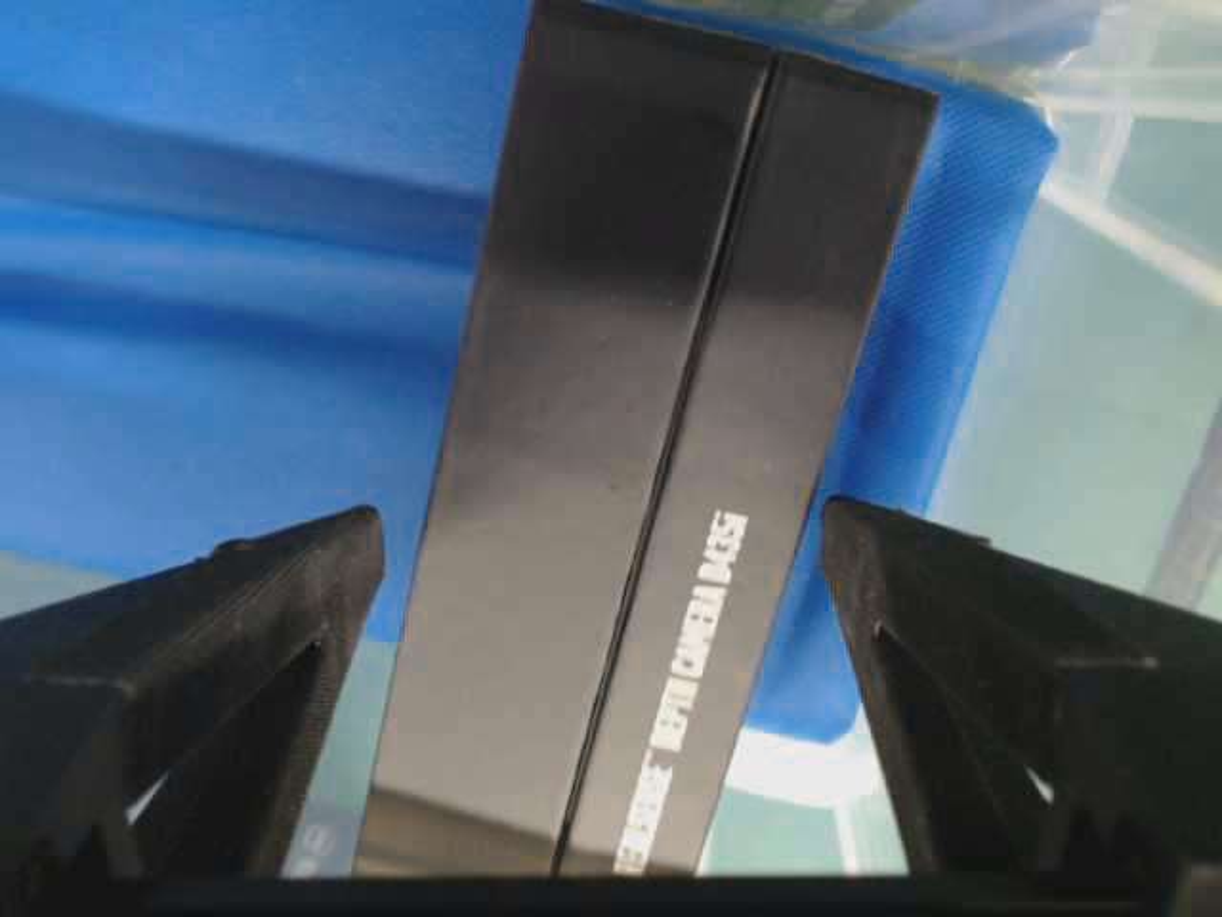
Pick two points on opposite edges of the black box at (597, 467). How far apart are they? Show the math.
Real span ≈ 5.0 cm
Endpoints: (447, 431), (802, 516)
Span in pixels = √((802 − 447)² + (516 − 431)²) = 365 px
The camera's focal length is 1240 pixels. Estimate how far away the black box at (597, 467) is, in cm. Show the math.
Depth = focal length × real span / span in pixels = 1240 × 5.0 / 365 = 17.0 cm
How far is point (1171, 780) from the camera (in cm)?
8.1
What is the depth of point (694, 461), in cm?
16.9
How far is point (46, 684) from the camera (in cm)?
9.3
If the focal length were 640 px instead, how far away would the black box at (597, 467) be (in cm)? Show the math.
Depth = focal length × real span / span in pixels = 640 × 5.0 / 365 = 8.8 cm
